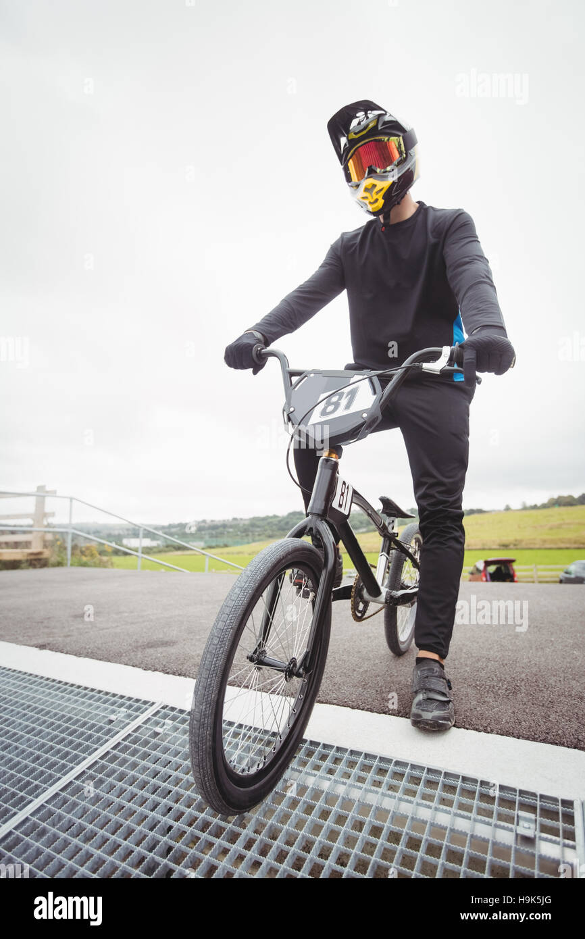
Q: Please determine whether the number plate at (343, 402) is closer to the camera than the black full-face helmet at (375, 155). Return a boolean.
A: true
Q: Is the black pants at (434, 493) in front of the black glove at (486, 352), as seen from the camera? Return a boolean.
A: false
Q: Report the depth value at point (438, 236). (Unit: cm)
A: I'd say 156.8 centimeters.
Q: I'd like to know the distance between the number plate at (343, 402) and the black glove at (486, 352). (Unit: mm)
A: ~341 millimeters
